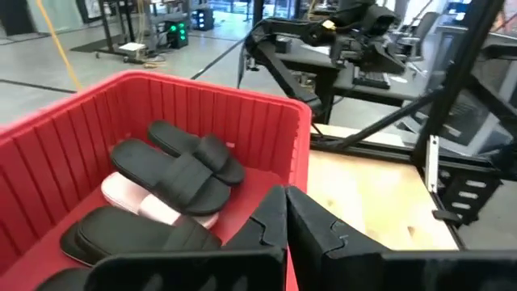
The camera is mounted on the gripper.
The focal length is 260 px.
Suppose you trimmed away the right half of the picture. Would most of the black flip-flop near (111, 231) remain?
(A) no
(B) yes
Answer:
B
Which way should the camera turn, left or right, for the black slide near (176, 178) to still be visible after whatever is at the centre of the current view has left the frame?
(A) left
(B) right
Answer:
A
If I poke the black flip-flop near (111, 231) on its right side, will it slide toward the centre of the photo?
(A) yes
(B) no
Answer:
B
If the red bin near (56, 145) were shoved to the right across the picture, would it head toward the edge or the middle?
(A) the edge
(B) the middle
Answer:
B
